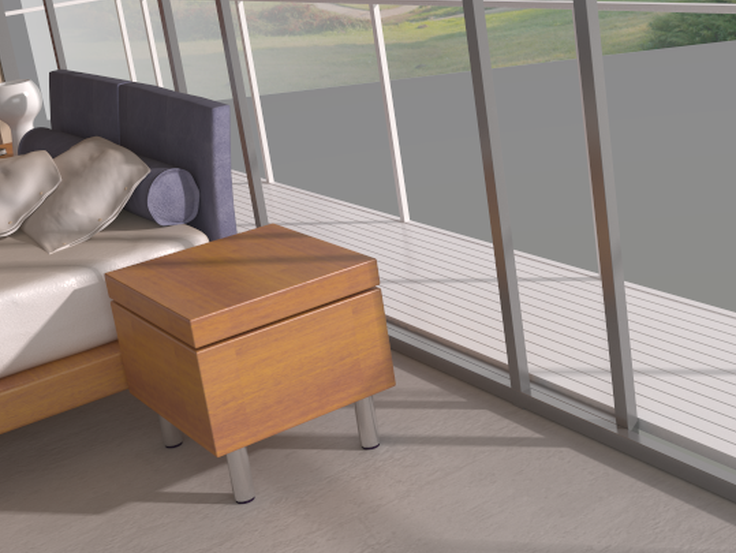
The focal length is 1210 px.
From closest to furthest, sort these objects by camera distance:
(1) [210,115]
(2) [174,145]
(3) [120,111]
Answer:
(1) [210,115] → (2) [174,145] → (3) [120,111]

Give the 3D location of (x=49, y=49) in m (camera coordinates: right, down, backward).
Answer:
(-6.43, -4.62, -24.98)

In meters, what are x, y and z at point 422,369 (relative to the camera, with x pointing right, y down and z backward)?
(0.18, 0.31, -4.04)

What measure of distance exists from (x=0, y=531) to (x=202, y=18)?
859 inches

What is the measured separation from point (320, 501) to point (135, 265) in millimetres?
922

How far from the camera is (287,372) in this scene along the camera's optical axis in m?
3.30

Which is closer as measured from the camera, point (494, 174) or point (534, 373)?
point (494, 174)

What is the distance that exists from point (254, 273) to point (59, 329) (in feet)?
2.25

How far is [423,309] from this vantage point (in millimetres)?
4357

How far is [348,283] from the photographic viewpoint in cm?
334

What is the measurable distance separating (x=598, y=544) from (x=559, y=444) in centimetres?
53

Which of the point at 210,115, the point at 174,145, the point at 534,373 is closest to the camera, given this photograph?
the point at 534,373

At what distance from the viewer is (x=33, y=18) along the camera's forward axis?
24814 mm

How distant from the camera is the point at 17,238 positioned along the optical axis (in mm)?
4177

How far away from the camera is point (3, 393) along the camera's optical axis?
3.59 metres

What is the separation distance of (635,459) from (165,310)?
1308 millimetres

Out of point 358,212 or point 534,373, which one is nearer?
point 534,373

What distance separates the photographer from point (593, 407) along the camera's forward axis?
3429mm

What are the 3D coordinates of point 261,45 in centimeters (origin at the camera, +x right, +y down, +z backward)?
(-213, -464, -2435)

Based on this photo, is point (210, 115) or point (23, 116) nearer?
point (210, 115)

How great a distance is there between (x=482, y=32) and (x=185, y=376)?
1.22 m

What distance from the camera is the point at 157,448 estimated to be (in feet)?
12.4

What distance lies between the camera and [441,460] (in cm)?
340
